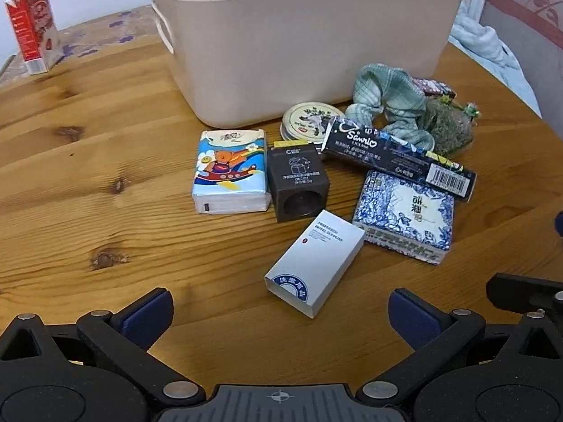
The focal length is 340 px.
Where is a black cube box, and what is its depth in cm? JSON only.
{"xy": [295, 170], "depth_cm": 20.8}
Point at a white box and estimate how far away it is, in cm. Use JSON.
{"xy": [310, 269], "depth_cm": 18.5}
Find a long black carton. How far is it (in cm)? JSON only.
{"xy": [366, 146], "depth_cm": 21.1}
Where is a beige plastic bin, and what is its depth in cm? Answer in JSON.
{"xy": [262, 33], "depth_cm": 20.4}
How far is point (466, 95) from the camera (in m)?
0.342
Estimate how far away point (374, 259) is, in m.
0.206
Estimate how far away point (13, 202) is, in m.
0.228
